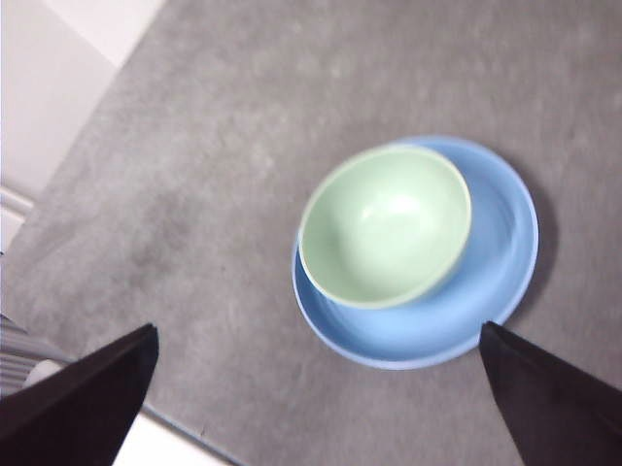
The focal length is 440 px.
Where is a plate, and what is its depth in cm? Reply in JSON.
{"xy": [431, 330], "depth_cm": 32.8}
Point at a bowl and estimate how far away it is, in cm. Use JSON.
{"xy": [385, 225], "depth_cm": 39.1}
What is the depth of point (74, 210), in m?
0.666
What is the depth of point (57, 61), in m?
1.175
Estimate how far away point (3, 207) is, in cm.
123.7
